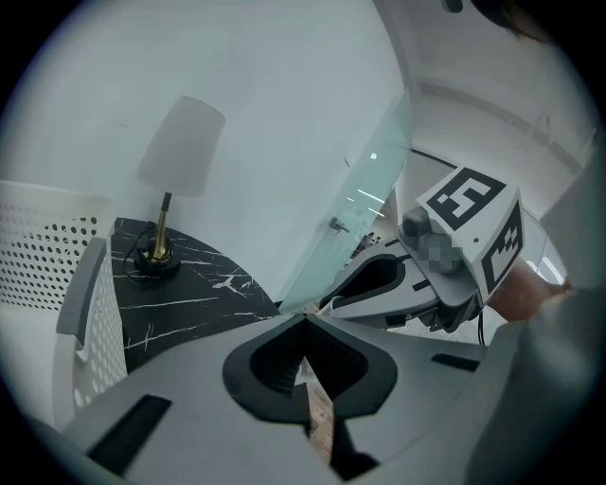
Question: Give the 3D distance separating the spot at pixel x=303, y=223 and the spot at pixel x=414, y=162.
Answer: The distance of the spot at pixel x=303, y=223 from the spot at pixel x=414, y=162 is about 2.120 m.

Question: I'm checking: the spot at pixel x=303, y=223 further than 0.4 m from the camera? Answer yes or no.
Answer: yes

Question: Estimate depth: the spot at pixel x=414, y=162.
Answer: Measured from the camera, the spot at pixel x=414, y=162 is 1.644 m away.

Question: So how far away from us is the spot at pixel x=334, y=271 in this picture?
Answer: By my estimate, the spot at pixel x=334, y=271 is 1.424 m from the camera.

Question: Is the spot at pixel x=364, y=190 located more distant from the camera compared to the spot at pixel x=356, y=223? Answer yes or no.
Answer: no

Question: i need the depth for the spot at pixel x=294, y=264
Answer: The distance between the camera and the spot at pixel x=294, y=264 comes out to 1.049 m.

